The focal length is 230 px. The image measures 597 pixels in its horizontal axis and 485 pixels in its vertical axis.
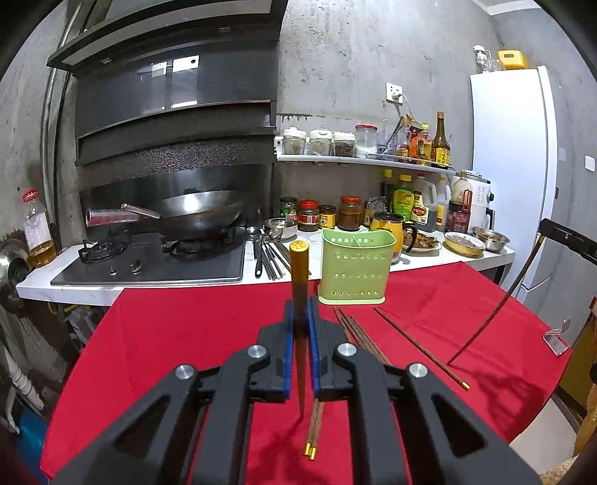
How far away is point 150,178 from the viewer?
74.8cm

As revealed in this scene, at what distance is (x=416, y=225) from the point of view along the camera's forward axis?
37.29 inches

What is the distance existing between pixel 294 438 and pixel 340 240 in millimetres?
379

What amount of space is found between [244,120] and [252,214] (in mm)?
369

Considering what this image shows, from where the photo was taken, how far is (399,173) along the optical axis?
891 mm

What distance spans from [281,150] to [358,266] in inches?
20.83

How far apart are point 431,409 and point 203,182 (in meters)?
0.911

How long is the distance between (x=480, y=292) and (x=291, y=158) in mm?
692

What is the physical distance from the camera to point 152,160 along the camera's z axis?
721 millimetres

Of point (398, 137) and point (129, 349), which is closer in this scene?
point (129, 349)

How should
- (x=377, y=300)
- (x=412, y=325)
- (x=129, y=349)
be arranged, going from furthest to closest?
(x=377, y=300), (x=412, y=325), (x=129, y=349)

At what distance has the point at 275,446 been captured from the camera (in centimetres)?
18.7

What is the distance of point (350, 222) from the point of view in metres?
0.887

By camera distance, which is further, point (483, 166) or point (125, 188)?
point (483, 166)

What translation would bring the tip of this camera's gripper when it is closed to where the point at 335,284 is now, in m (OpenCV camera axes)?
(0.073, 0.028, 0.303)

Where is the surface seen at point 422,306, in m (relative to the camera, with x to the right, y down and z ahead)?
(0.266, 0.116, 0.430)

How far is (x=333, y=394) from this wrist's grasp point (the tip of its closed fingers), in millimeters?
73

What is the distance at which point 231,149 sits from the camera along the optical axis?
780mm

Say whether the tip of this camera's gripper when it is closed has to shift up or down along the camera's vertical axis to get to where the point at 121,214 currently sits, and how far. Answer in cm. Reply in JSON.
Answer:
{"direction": "up", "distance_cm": 11.9}

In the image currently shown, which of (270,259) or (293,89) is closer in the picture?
(270,259)

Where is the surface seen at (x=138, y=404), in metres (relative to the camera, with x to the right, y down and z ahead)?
(-0.044, 0.042, 0.041)

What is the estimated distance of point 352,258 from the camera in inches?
16.18

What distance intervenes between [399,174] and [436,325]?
0.729 metres

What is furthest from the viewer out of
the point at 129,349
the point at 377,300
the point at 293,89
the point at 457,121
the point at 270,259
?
the point at 457,121

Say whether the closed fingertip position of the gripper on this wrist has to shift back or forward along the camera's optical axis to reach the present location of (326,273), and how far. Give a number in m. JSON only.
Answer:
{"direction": "forward", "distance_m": 0.300}

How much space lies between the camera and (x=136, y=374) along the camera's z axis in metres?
0.249

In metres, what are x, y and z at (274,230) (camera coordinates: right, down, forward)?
(-0.080, -0.070, 0.770)
